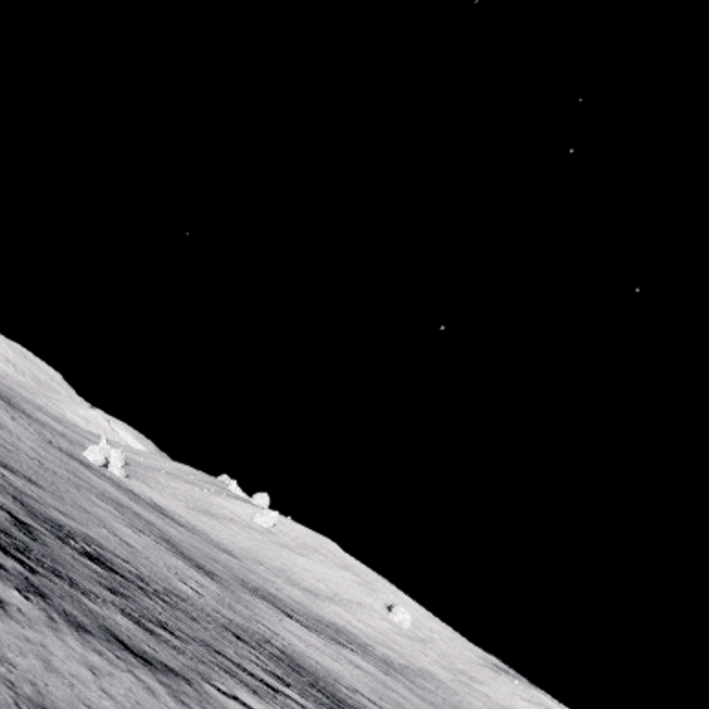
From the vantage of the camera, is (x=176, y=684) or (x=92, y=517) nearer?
(x=176, y=684)

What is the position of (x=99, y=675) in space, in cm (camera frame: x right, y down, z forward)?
(-531, 674, 1083)

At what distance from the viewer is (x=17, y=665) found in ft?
29.3

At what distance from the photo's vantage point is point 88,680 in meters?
10.2

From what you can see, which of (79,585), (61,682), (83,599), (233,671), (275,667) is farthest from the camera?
(275,667)

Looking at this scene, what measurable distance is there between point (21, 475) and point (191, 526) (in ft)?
117

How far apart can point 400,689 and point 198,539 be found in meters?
25.0

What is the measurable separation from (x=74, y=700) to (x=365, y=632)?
5826 cm

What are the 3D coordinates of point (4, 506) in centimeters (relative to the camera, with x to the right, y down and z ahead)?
(-1330, 584, 2000)

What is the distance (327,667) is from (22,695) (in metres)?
27.4

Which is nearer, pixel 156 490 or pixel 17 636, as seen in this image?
pixel 17 636

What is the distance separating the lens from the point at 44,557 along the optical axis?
16.7 metres

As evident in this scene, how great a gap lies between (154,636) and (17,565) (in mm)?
4624

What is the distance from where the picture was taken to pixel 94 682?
33.8 feet

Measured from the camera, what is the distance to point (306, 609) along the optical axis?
54.5 m

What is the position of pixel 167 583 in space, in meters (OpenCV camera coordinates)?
(-9.10, 11.25, 26.21)

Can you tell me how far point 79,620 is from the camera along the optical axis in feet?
43.5

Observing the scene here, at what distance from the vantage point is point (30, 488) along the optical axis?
27559 millimetres

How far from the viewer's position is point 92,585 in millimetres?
17212

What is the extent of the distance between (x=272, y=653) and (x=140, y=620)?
1118 cm

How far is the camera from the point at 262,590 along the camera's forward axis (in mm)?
48093

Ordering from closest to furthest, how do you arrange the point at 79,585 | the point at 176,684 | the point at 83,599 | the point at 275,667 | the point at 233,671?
1. the point at 176,684
2. the point at 83,599
3. the point at 79,585
4. the point at 233,671
5. the point at 275,667

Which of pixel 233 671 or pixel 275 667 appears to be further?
pixel 275 667
